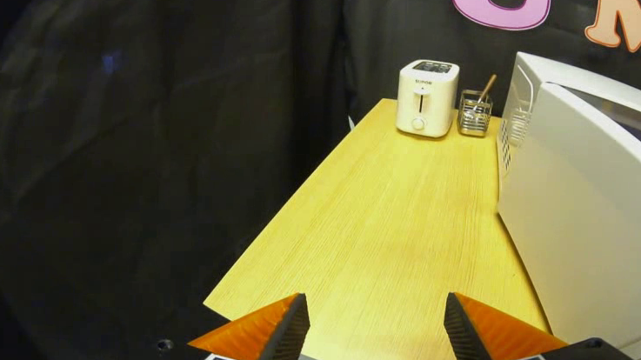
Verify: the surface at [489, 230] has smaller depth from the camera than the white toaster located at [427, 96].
Yes.
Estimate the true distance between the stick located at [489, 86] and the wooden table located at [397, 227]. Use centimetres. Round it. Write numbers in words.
Fifty centimetres.
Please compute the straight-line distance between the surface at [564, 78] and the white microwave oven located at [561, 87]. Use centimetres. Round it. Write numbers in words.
Five centimetres.
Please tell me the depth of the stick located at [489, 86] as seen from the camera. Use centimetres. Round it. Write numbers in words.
Fifty-seven centimetres.
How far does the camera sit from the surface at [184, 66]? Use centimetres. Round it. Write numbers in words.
Thirty-six centimetres.
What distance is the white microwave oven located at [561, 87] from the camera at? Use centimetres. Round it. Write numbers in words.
Twenty-one centimetres.
